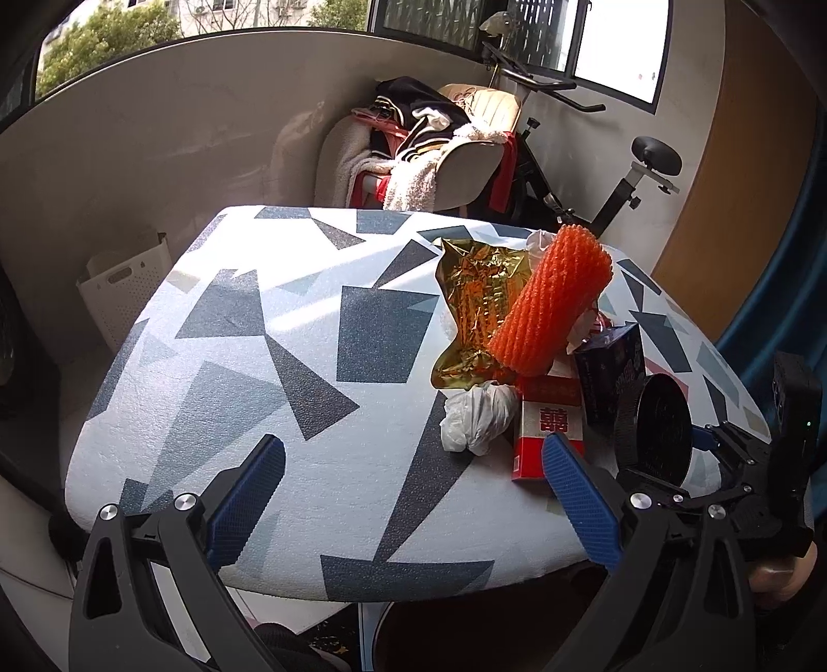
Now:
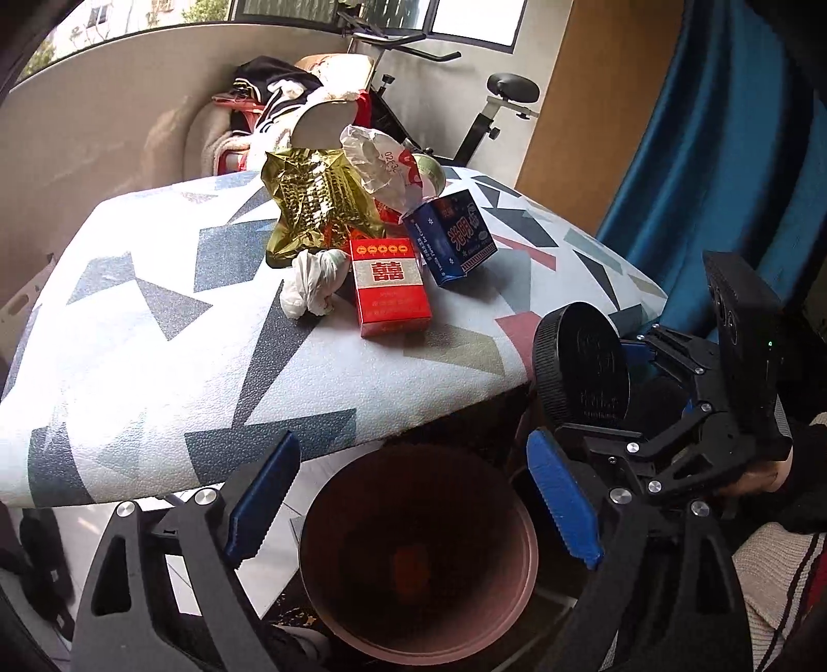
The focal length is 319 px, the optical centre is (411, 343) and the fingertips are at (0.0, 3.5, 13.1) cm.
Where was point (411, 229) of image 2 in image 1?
[580, 365]
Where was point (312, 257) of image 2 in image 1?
[485, 395]
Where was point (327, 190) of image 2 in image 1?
[505, 305]
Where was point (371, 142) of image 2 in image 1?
[558, 258]
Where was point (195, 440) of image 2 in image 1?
[332, 564]
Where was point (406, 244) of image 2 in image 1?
[575, 388]
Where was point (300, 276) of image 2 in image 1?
[470, 417]
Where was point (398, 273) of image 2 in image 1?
[563, 424]
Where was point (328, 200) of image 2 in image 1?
[505, 318]
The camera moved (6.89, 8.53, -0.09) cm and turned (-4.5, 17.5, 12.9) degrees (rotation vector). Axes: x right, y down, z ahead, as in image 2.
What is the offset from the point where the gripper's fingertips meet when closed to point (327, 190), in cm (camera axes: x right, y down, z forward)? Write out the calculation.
Same point in image 1: (505, 305)
Lens distortion: too large to triangulate
Depth by eye ~ 27.3 cm
Right of the camera ~ -8.1 cm
Down from the camera ~ -14.7 cm
Offset = (right, down, depth) - fingertips = (-8.1, -14.7, 27.3) - (0.0, 3.5, 13.1) = (-8.1, -18.2, 14.2) cm
Between the fingers? no
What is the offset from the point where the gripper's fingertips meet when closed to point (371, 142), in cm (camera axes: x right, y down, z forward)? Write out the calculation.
Same point in image 1: (558, 258)
Lens distortion: too large to triangulate
Depth by eye ~ 26.4 cm
Right of the camera ~ -3.9 cm
Down from the camera ~ -19.6 cm
Offset = (right, down, depth) - fingertips = (-3.9, -19.6, 26.4) - (0.0, 3.5, 13.1) = (-3.9, -23.1, 13.3) cm
Between the fingers? no
